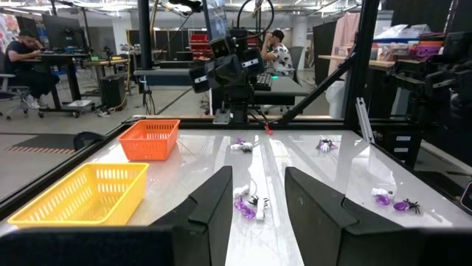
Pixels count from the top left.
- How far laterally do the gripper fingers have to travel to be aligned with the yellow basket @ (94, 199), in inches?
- From here, 10.0 inches to the left.
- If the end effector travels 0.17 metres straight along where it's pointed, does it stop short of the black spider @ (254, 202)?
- yes
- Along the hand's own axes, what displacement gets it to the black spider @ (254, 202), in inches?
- It's 0.6 inches to the right, 7.0 inches down and 9.1 inches forward in the gripper's frame.
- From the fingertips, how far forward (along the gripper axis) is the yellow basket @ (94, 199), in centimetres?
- Roughly 24.0 centimetres ahead of the tips.
